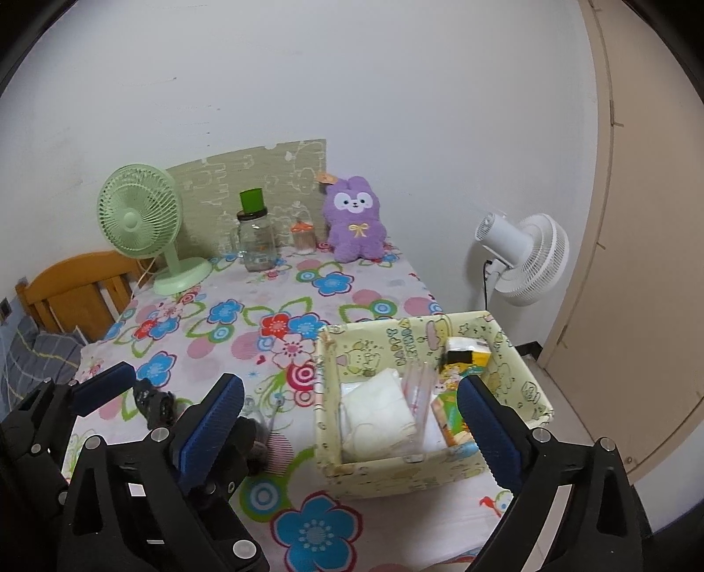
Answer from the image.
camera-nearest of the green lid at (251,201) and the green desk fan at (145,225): green desk fan
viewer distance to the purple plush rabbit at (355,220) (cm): 59.8
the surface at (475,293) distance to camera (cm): 93.4
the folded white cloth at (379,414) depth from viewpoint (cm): 23.6
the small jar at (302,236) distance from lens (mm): 640
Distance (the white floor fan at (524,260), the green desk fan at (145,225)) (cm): 91.7
